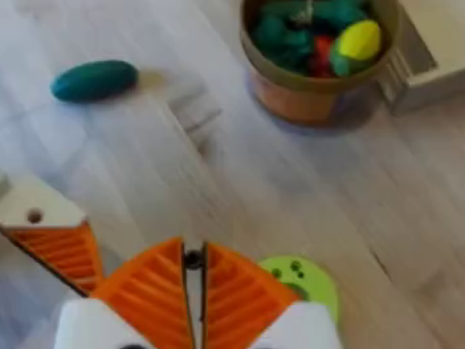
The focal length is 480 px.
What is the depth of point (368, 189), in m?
0.478
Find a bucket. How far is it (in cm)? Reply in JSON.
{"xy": [319, 57], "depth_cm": 44.6}
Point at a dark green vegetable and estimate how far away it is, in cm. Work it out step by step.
Pixel: (94, 81)
Endpoints: (50, 90), (139, 72)
Apparent size = sqrt((139 - 50)^2 + (90 - 72)^2) = 91 px
Actual size: about 9.4 cm
Distance from the camera = focal length * actual size / apparent size = 480 * 9.4 / 91 = 49.6 cm
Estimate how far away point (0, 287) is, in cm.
47.1
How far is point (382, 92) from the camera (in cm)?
50.4
